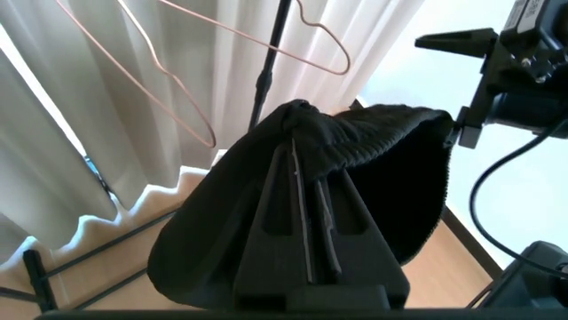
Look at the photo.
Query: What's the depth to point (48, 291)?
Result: The distance between the lens and point (48, 291) is 42 inches.
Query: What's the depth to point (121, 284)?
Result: The distance between the lens and point (121, 284) is 44 inches.
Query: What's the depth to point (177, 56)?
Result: The distance between the lens and point (177, 56) is 32 inches.
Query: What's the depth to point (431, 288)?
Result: The distance between the lens and point (431, 288) is 56 inches.
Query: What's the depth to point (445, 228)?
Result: The distance between the lens and point (445, 228) is 64 inches.
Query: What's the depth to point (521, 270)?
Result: The distance between the lens and point (521, 270) is 19 inches.
